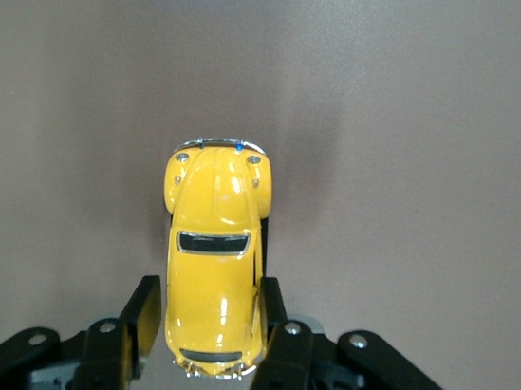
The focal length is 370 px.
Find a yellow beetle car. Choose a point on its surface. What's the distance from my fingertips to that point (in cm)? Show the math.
Where the fingertips would meet: at (212, 297), depth: about 16.4 cm
Yellow beetle car: at (218, 180), depth: about 14.3 cm
Forward = object depth - fingertip depth = 14.3 - 16.4 = -2.1 cm
Right of the fingertips: about 0.4 cm
Down from the fingertips: about -5.3 cm
Total distance = sqrt(forward^2 + right^2 + down^2) = sqrt((-2.1)^2 + 0.4^2 + (-5.3)^2) = 5.7 cm
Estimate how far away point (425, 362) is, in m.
0.177
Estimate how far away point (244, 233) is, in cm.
14.2
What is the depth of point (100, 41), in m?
0.169
